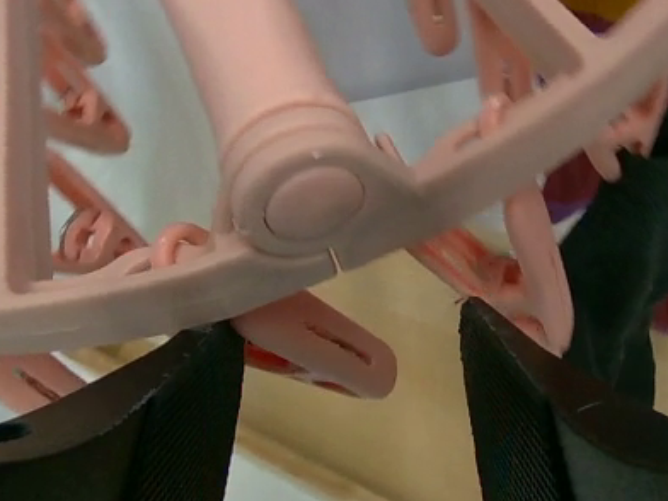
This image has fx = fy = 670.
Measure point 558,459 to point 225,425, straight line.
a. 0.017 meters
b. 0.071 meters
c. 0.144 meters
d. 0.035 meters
b

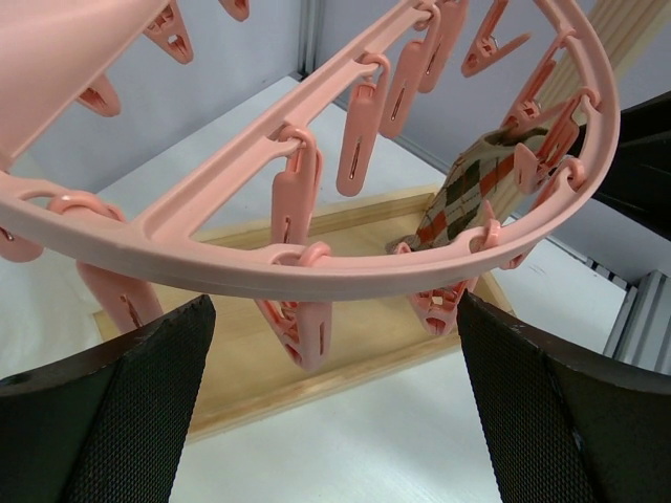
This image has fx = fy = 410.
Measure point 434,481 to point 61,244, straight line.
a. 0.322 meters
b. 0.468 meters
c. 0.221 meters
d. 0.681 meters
b

